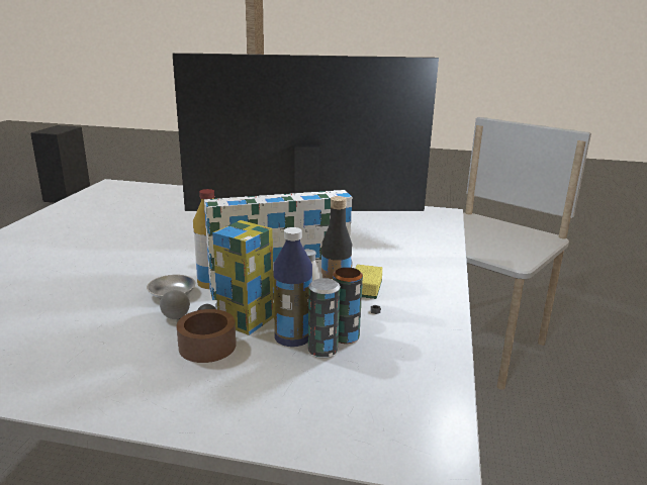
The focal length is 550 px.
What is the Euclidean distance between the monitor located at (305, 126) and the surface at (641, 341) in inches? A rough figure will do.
Around 71 inches
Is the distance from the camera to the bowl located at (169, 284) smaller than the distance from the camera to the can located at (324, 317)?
No
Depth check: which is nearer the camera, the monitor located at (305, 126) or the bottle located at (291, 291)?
The bottle
